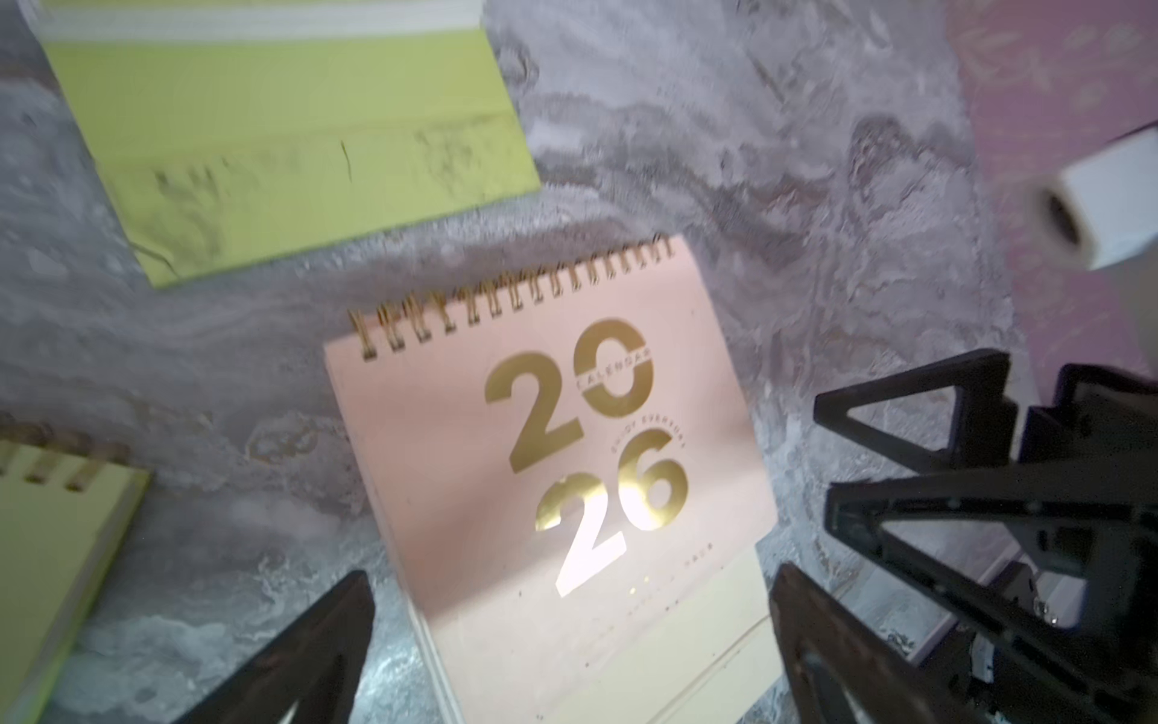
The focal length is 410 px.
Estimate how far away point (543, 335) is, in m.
0.152
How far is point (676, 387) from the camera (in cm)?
17.4
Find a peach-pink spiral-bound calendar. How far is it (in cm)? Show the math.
Location: (544, 411)
Endpoints: (500, 278), (623, 649)
Size in the image = √((623 - 500)² + (649 - 278)²) = 391 px
Real size ≈ 13.7 cm
Distance = focal length × real size / size in the image = 410 × 13.7 / 391 = 14.4 cm
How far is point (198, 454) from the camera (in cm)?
13.7
